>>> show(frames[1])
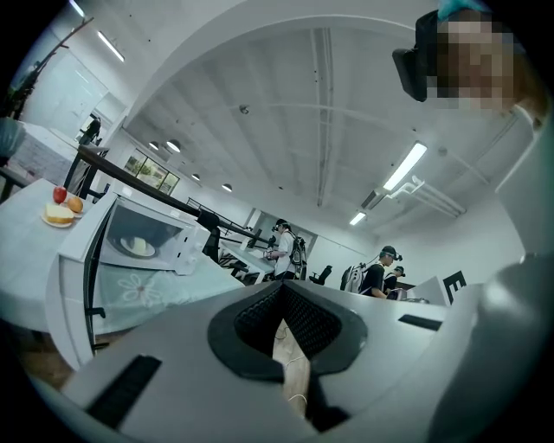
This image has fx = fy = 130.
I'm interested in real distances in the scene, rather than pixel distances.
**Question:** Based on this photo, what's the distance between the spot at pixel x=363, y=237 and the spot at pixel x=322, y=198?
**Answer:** approximately 8.4 ft

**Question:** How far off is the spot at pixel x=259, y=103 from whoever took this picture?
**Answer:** approximately 7.6 ft

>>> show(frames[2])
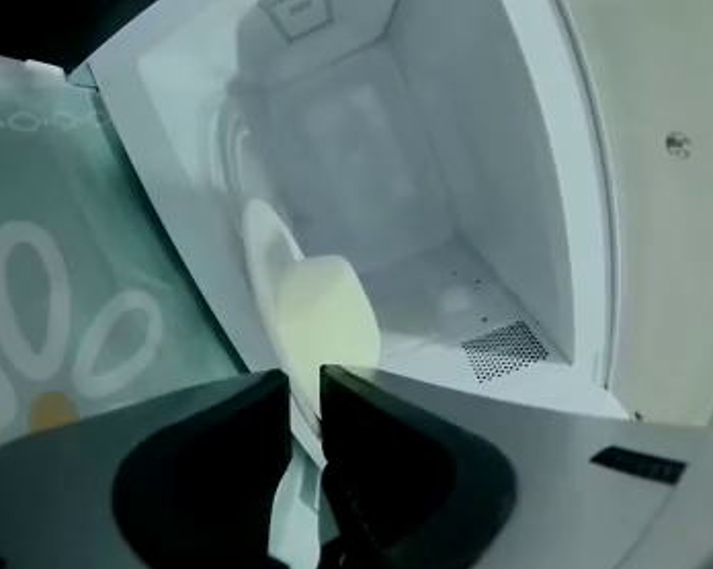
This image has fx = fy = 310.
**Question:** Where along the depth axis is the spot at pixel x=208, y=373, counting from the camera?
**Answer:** approximately 0.6 ft

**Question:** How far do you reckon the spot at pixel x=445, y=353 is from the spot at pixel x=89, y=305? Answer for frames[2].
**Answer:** approximately 0.8 ft

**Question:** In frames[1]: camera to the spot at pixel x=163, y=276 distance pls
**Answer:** approximately 1.4 ft

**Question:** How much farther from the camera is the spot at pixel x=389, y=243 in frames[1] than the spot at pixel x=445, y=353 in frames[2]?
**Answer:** 11.8 ft

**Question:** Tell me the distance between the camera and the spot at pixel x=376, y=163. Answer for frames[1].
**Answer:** approximately 7.8 ft

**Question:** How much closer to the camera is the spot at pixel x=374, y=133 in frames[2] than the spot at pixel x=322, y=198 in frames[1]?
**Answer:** 14.9 ft

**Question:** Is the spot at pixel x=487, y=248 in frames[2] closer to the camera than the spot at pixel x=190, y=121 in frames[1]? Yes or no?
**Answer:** yes

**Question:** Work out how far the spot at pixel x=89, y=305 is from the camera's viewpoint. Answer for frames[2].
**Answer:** approximately 0.4 ft

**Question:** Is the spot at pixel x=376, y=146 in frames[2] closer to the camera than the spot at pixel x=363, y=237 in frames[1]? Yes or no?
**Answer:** yes

